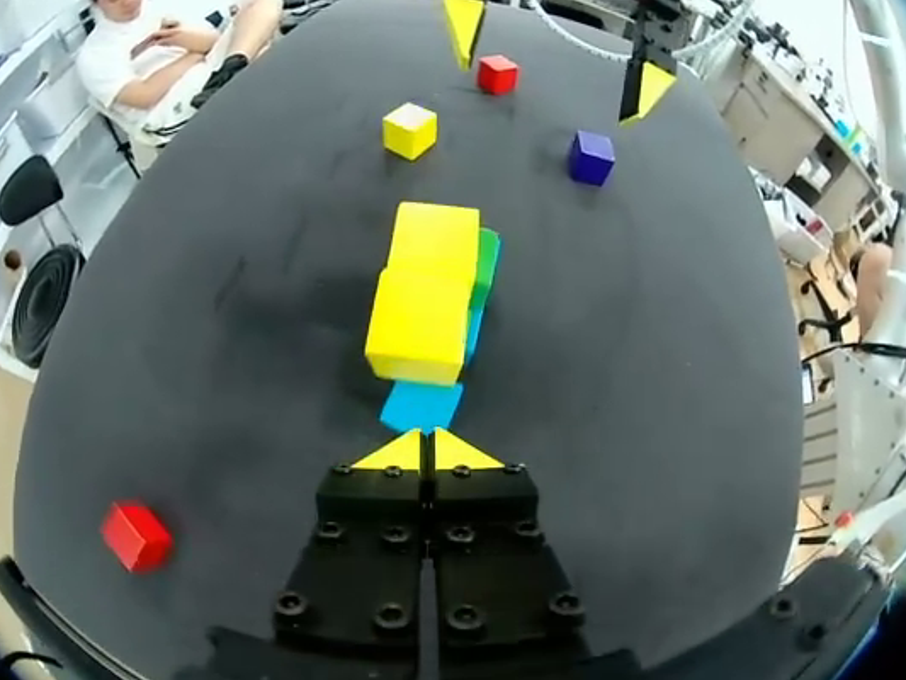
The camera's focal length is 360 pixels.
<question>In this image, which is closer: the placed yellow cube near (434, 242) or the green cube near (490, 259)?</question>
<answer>The placed yellow cube</answer>
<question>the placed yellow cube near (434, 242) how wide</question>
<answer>Approx. 31 mm</answer>
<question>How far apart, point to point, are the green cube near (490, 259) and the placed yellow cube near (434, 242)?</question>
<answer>Approx. 44 mm</answer>
